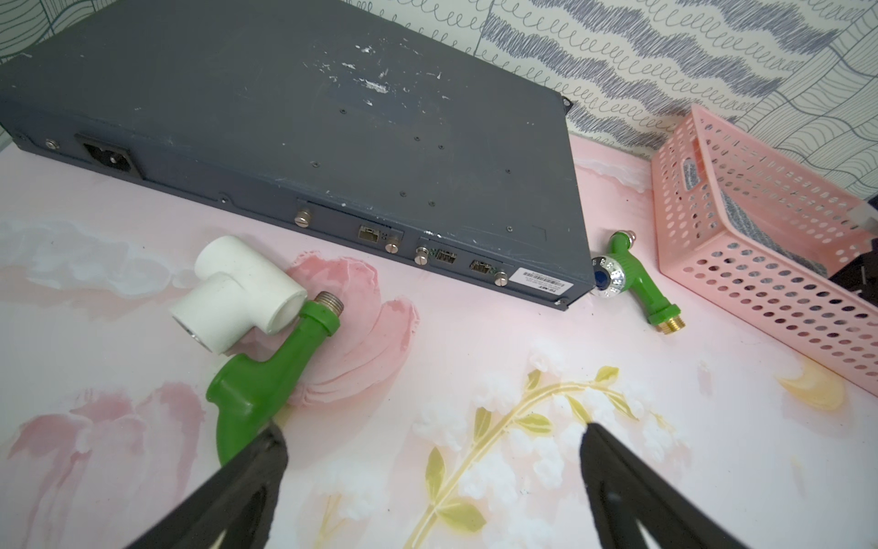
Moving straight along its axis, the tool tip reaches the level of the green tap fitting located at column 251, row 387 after 0.064 metres.
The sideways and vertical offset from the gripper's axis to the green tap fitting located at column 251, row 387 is 0.103 metres to the left and 0.046 metres down.
